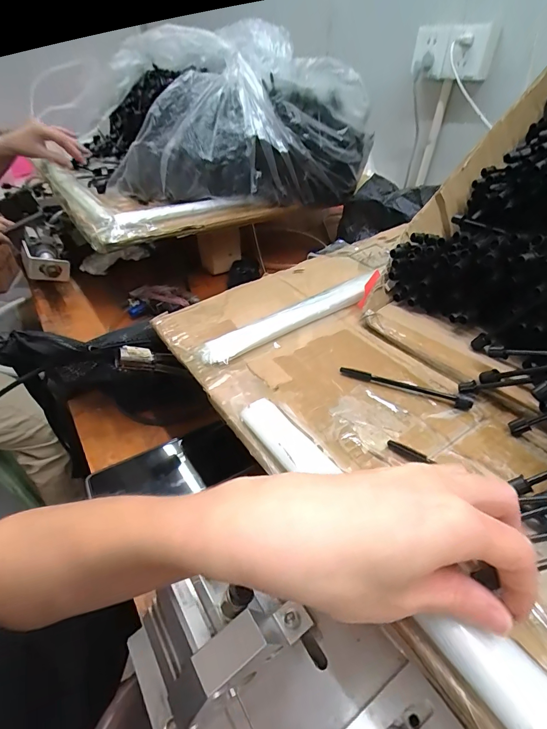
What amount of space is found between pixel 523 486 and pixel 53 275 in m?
0.683

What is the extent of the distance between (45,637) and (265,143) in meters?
0.695

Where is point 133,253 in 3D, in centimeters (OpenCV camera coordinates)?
(-27.7, -22.0, 73.9)

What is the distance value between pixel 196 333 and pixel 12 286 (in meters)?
2.530

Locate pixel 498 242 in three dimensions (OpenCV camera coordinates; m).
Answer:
(0.175, -0.095, 0.292)

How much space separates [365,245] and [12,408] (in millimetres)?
725

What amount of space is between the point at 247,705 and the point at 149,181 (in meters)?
0.710

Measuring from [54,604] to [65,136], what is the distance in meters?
0.890

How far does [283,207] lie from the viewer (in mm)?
651

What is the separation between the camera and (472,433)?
0.260 metres

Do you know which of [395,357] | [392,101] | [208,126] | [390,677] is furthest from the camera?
[392,101]

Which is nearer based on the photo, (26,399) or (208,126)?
(208,126)

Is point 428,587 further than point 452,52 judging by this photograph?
No

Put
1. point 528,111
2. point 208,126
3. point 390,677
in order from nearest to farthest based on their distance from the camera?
point 390,677
point 528,111
point 208,126

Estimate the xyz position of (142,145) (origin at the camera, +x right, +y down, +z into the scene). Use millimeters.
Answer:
(-202, -339, 579)

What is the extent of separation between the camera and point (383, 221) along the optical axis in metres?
0.644

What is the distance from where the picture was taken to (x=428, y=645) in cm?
16.7

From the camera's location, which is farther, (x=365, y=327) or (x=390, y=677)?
(x=365, y=327)

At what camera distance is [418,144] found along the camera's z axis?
0.932 metres

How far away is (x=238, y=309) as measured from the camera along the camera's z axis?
0.405m

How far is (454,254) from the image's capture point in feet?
1.029

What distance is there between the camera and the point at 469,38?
0.747 m

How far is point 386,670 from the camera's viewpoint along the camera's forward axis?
224 millimetres
